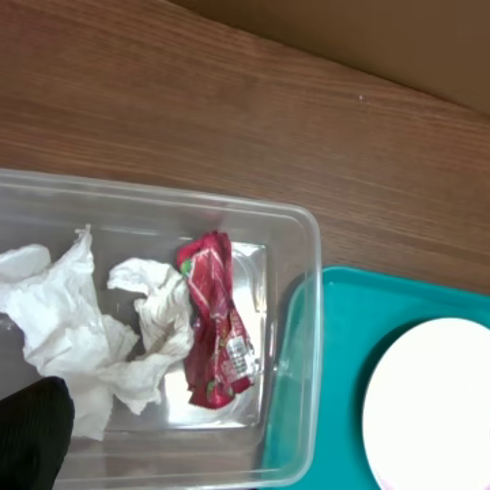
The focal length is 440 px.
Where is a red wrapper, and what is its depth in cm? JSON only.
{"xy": [218, 365], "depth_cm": 34.2}
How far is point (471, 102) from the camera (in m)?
0.49
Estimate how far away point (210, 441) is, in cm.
36.6
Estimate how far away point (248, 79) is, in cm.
43.4
